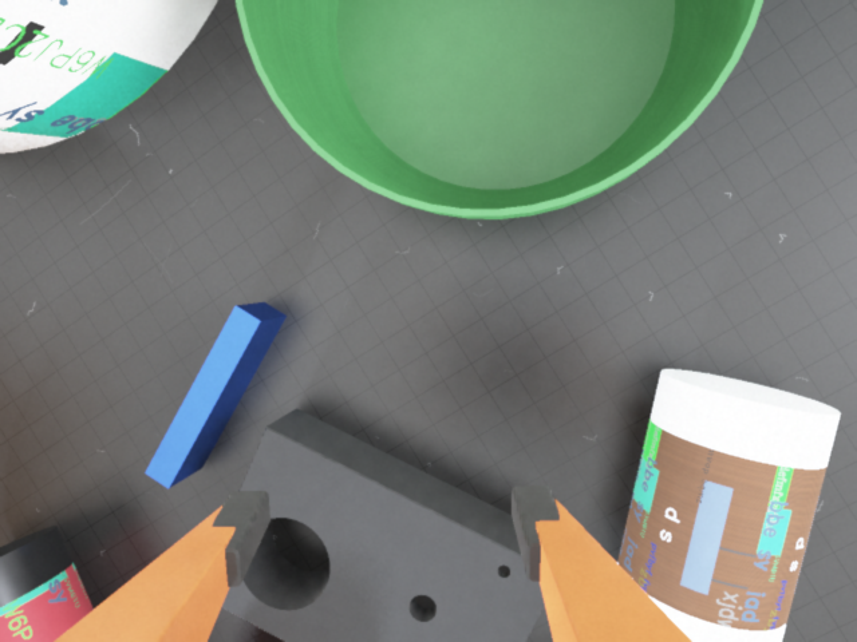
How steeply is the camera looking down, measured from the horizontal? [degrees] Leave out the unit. 80
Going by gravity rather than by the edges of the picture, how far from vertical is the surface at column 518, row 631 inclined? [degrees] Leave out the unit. 90
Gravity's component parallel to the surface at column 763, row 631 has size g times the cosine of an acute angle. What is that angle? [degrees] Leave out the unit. 59
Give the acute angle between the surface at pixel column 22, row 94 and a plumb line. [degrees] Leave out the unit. 6
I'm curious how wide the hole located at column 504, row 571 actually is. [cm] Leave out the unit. 0.4
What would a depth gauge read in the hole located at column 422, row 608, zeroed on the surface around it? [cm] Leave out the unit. 0.9
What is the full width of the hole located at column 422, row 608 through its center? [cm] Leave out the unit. 0.9
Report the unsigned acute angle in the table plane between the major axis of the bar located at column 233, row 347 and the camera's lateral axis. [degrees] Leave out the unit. 59
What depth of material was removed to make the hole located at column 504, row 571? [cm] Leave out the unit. 0.4
